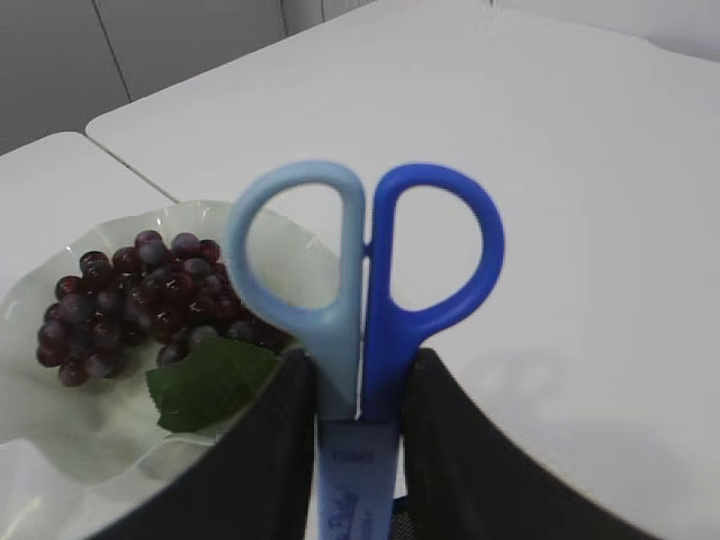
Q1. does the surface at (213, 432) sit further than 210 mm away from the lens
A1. yes

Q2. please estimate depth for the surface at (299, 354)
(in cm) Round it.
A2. about 11 cm

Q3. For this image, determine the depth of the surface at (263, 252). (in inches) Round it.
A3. about 16 in

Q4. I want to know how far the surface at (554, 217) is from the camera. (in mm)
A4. about 467 mm

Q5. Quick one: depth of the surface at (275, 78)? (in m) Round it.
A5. about 0.73 m

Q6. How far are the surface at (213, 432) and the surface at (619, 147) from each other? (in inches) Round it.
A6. about 18 in

